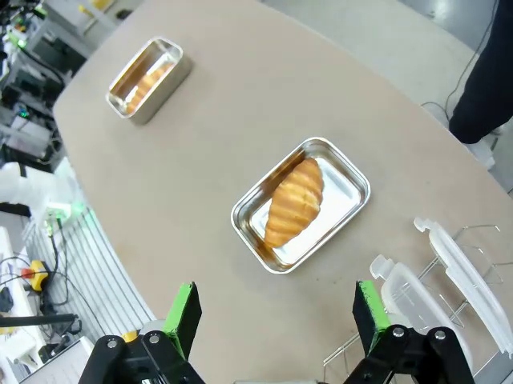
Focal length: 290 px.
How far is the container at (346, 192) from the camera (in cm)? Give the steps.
Physical span ≈ 13.6 cm
Opposite edges: (269, 172), (329, 238)
Span in pixels = √((329 − 269)² + (238 − 172)²) = 89 px
Depth = focal length × physical span / span in pixels = 290 × 13.6 / 89 = 44.3 cm
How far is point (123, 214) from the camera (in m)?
0.62
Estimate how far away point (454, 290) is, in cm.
32.3
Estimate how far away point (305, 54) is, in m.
0.48
